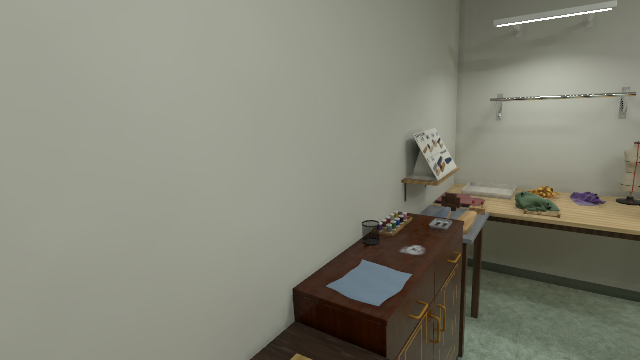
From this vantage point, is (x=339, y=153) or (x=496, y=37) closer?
(x=339, y=153)

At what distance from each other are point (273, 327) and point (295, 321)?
100mm

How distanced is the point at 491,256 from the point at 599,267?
2.447 feet

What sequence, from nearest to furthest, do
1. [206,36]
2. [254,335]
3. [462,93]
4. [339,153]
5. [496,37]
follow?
[206,36], [254,335], [339,153], [496,37], [462,93]

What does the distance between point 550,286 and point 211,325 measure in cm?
286.5

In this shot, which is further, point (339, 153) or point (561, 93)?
point (561, 93)

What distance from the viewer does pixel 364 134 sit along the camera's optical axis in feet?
5.395

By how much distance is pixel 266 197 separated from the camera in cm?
112.8

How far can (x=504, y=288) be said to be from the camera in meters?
2.810

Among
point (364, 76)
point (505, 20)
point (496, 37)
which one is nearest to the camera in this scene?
point (364, 76)

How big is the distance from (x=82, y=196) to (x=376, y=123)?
1.331m

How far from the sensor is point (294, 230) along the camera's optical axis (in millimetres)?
1264

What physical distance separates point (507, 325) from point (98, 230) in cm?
255.7

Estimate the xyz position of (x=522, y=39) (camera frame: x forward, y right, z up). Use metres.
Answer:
(2.599, 1.519, 1.054)

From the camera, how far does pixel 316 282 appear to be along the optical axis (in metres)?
1.308

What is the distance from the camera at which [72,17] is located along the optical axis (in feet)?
2.142

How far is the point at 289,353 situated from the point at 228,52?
3.081ft

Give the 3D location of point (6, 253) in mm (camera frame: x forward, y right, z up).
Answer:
(603, -545, -128)

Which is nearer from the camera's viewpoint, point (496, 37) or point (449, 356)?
point (449, 356)

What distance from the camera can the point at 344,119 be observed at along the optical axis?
1.485m

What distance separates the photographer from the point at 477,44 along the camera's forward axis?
277.6 cm

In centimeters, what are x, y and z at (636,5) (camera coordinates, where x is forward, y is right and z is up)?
(221.8, 202.5, 111.7)

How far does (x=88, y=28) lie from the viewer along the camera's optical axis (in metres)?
0.676
